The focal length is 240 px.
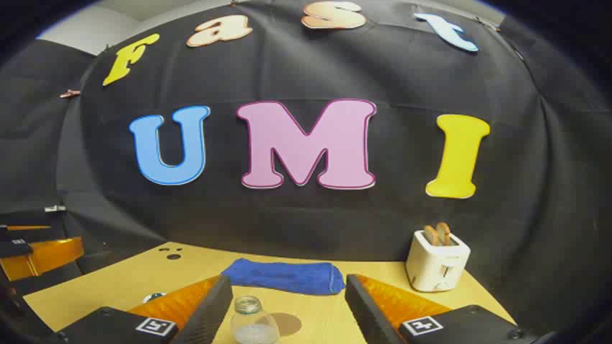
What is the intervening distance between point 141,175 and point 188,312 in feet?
2.691

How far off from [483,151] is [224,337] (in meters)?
0.901

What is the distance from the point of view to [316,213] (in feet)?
2.228

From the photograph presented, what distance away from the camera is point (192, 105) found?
646mm

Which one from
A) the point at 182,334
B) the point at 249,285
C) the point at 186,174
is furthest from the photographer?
the point at 186,174

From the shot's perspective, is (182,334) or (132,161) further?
(132,161)

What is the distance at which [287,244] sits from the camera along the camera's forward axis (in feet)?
2.349

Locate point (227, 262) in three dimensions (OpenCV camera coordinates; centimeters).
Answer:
(-26.5, 34.6, 68.7)

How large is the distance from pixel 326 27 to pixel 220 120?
0.464 metres

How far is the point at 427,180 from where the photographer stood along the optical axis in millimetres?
626

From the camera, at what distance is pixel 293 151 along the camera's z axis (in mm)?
649

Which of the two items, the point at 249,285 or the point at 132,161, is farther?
the point at 132,161

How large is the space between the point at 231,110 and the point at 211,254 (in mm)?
576

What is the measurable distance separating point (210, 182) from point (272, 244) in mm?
307

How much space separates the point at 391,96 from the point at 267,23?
46.0 centimetres

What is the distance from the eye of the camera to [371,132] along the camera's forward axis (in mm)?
625

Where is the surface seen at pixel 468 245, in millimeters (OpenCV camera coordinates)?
(598, 278, 639)

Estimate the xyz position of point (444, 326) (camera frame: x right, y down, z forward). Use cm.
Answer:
(6.2, 7.1, 6.3)

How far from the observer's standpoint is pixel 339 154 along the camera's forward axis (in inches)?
25.31

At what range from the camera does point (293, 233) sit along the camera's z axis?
27.64 inches

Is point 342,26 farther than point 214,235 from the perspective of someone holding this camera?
No

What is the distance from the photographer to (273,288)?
0.549 m

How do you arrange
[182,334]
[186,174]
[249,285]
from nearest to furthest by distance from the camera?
[182,334] → [249,285] → [186,174]
